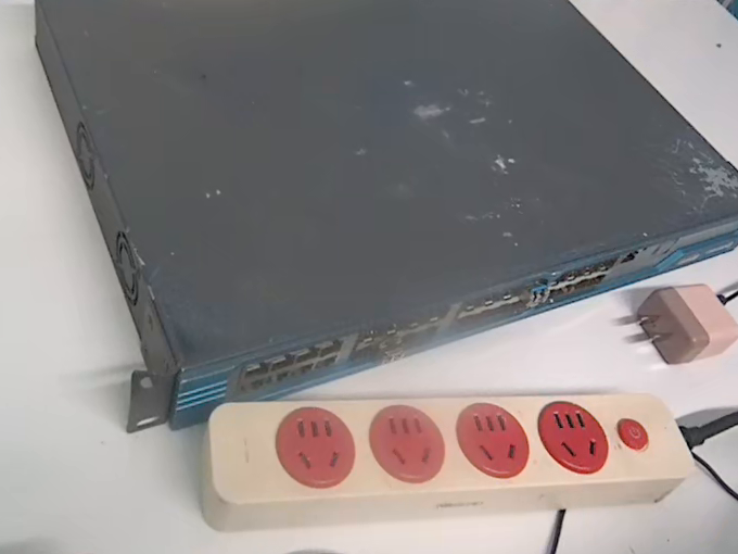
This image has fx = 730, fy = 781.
If you trim the photo inward from its right edge, which gets cut off first, the pink plug adapter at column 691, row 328 or the power strip?
the pink plug adapter
Sweeping the power strip away from the pink plug adapter means moving it which way in the image, right or left?
left
